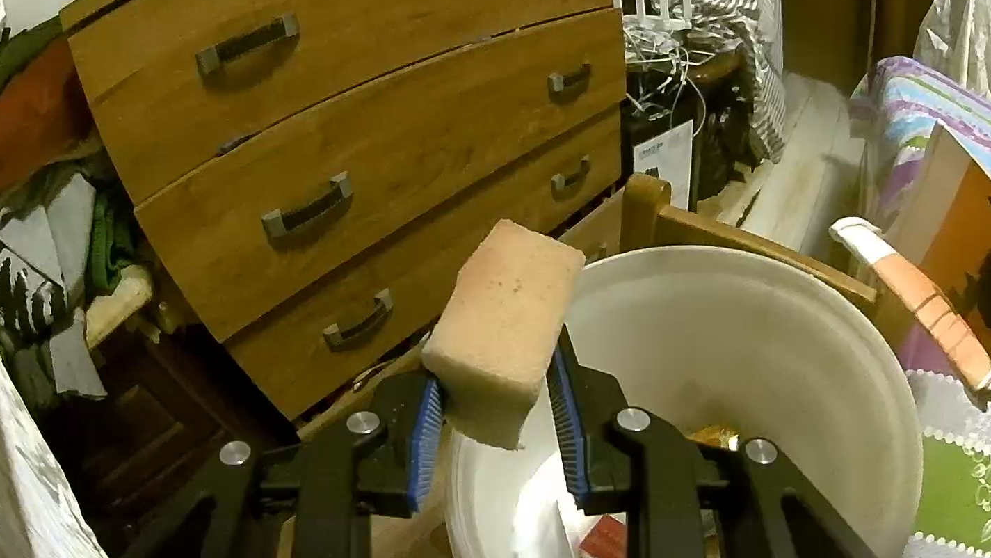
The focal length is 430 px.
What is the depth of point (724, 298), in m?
0.250
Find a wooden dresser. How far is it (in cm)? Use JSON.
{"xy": [357, 113], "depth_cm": 43.3}
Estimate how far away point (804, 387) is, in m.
0.211
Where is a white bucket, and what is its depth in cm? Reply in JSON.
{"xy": [775, 308], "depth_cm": 23.0}
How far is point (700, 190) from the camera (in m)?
1.103
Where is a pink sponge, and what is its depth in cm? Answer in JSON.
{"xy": [507, 319], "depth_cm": 9.9}
